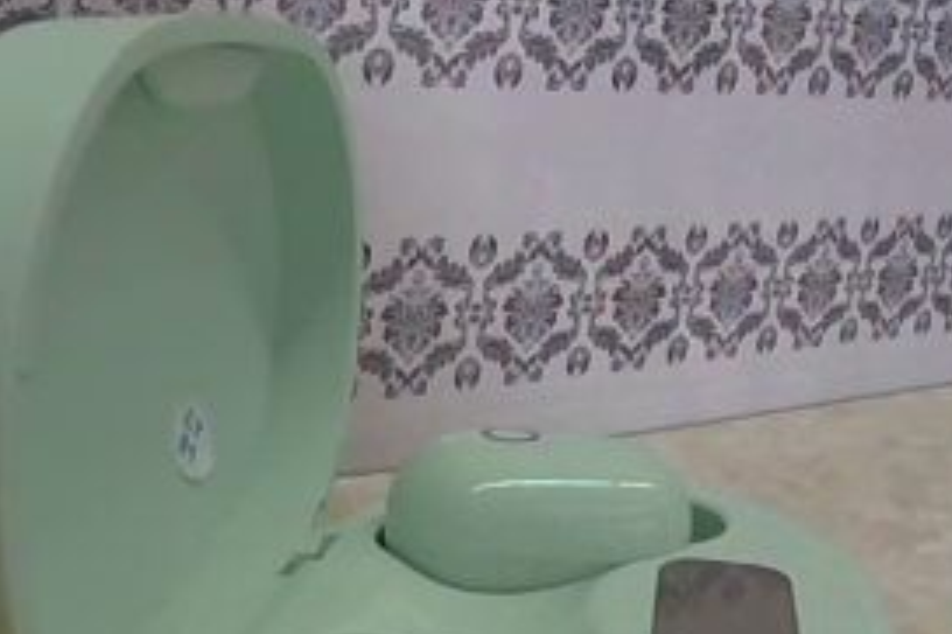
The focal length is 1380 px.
In a mirror-image copy of this photo, is the lid to the left or right of the earbud @ (495,509)? -> Right
If a strip of tape covers one side edge of the picture far enough to hide the lid but not the earbud @ (495,509), which edge is it on: right or left? -> Left
In pixel coordinates with the origin at the top-left and y increasing downward, which has the smaller y value: the lid or the earbud @ (495,509)? -> The lid
